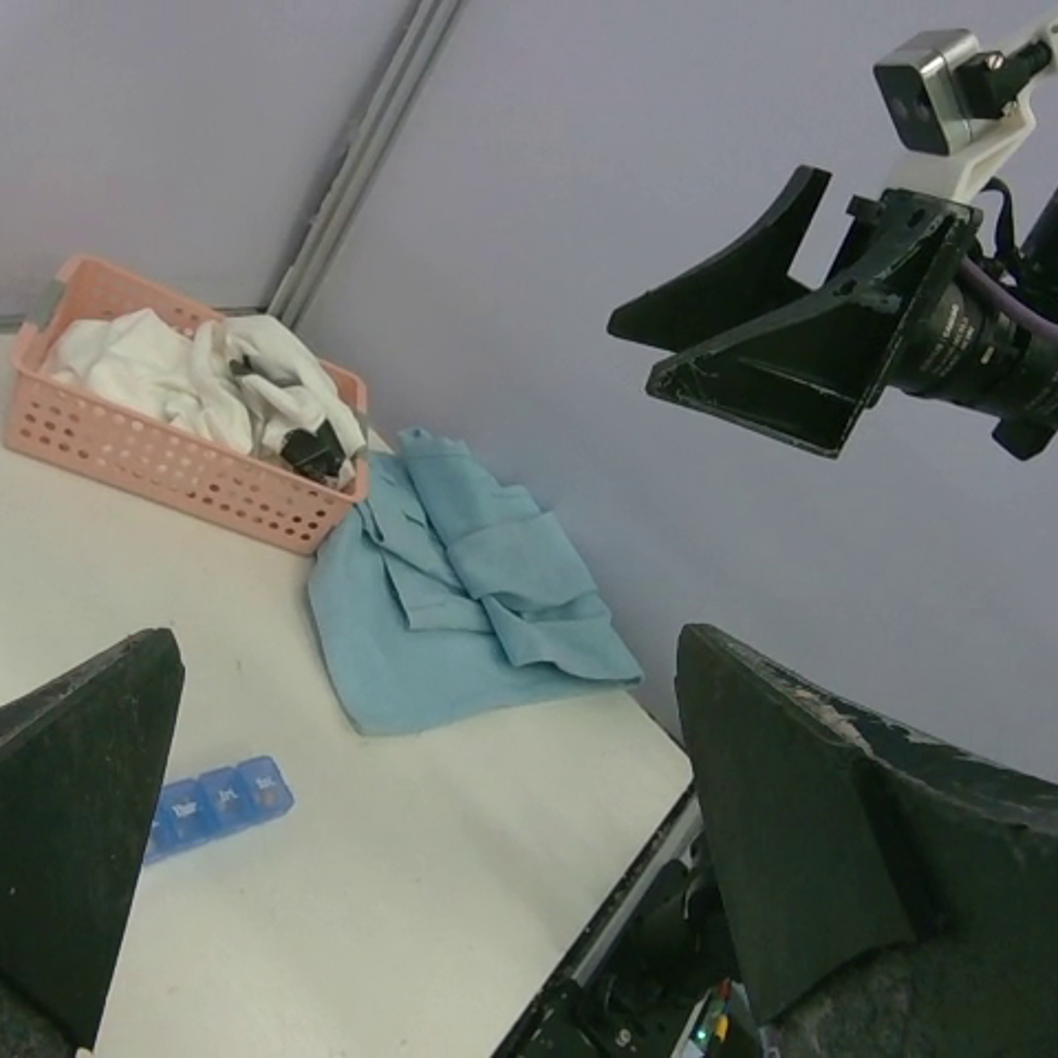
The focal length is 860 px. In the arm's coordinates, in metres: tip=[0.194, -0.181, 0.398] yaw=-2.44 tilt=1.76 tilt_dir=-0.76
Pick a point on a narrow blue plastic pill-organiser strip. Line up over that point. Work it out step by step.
Narrow blue plastic pill-organiser strip: at (199, 810)
Where the gripper would land: below the image
Offset right in the image ≈ 0.043 m
Offset up in the image ≈ 0.200 m
Image right, in the arm's axes = (cos(yaw), sin(yaw)) = (cos(-2.44), sin(-2.44)) = (-0.764, -0.645)
Image up, in the arm's axes = (-sin(yaw), cos(yaw)) = (0.645, -0.764)
Move = offset right × image right + offset up × image up = 0.043 × (-0.764, -0.645) + 0.200 × (0.645, -0.764) = (0.096, -0.181) m
New position = tip + move = (0.194, -0.181) + (0.096, -0.181) = (0.290, -0.362) m
Distance to move = √(0.096² + (-0.181)²) = 0.205 m
Lined up before moving (within 0.02 m)? 0.205 ≥ 0.02, so no
